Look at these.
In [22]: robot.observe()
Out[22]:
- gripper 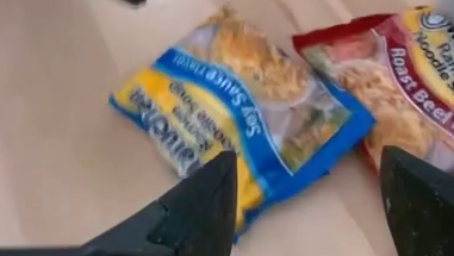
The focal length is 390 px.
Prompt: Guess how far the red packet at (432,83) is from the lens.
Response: About 0.239 m.

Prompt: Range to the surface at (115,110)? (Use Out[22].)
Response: About 0.299 m.

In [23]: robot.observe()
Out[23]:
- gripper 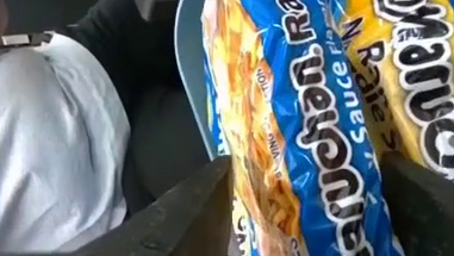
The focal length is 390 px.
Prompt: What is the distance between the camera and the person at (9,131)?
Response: About 0.655 m.

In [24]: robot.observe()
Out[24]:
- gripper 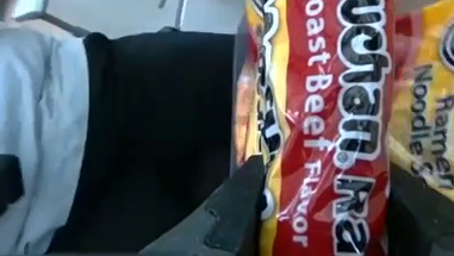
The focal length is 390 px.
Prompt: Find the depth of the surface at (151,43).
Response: About 0.620 m.

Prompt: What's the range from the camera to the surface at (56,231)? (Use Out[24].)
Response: About 0.572 m.

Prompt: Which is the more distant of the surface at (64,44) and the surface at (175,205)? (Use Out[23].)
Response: The surface at (64,44).

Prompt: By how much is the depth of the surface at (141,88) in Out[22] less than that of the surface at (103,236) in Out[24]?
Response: 0.294 m.

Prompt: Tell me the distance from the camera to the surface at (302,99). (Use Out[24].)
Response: About 0.075 m.

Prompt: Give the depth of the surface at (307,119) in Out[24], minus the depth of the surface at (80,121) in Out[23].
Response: -0.634 m.

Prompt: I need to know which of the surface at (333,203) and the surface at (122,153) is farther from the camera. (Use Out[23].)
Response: The surface at (122,153).

